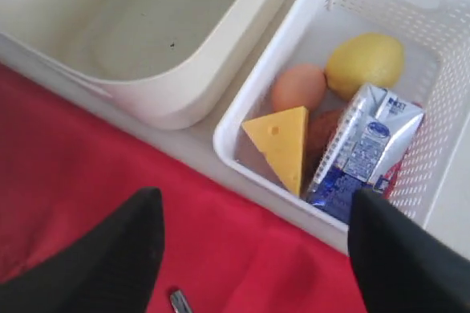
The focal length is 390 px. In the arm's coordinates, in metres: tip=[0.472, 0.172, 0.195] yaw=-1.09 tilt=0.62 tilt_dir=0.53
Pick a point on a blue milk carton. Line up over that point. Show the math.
Blue milk carton: at (365, 150)
Where the gripper would land: (261, 215)
Offset right in the picture ≈ 0.073 m
Offset up in the picture ≈ 0.044 m
Picture right, in the arm's axes = (cos(yaw), sin(yaw)) = (cos(-1.09), sin(-1.09)) = (0.462, -0.887)
Picture up, in the arm's axes = (-sin(yaw), cos(yaw)) = (0.887, 0.462)
Move = offset right × picture right + offset up × picture up = 0.073 × (0.462, -0.887) + 0.044 × (0.887, 0.462) = (0.073, -0.044) m
New position = tip + move = (0.472, 0.172) + (0.073, -0.044) = (0.545, 0.128) m
Length of the move = √(0.073² + (-0.044)²) = 0.085 m
Lined up already (within 0.02 m)? 0.085 ≥ 0.02, so no
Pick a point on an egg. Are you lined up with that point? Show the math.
Egg: at (298, 86)
Where the gripper would land: (261, 215)
Offset right in the picture ≈ 0.030 m
Offset up in the picture ≈ 0.104 m
Picture right, in the arm's axes = (cos(yaw), sin(yaw)) = (cos(-1.09), sin(-1.09)) = (0.462, -0.887)
Picture up, in the arm's axes = (-sin(yaw), cos(yaw)) = (0.887, 0.462)
Move = offset right × picture right + offset up × picture up = 0.030 × (0.462, -0.887) + 0.104 × (0.887, 0.462) = (0.106, 0.021) m
New position = tip + move = (0.472, 0.172) + (0.106, 0.021) = (0.578, 0.193) m
Length of the move = √(0.106² + 0.021²) = 0.108 m
Lined up (within 0.02 m)? 0.108 ≥ 0.02, so no
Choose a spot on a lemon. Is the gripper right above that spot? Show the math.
Lemon: at (365, 64)
Where the gripper would land: (261, 215)
Offset right in the picture ≈ 0.082 m
Offset up in the picture ≈ 0.116 m
Picture right, in the arm's axes = (cos(yaw), sin(yaw)) = (cos(-1.09), sin(-1.09)) = (0.462, -0.887)
Picture up, in the arm's axes = (-sin(yaw), cos(yaw)) = (0.887, 0.462)
Move = offset right × picture right + offset up × picture up = 0.082 × (0.462, -0.887) + 0.116 × (0.887, 0.462) = (0.141, -0.019) m
New position = tip + move = (0.472, 0.172) + (0.141, -0.019) = (0.613, 0.153) m
Length of the move = √(0.141² + (-0.019)²) = 0.142 m
Lined up (within 0.02 m)? 0.142 ≥ 0.02, so no
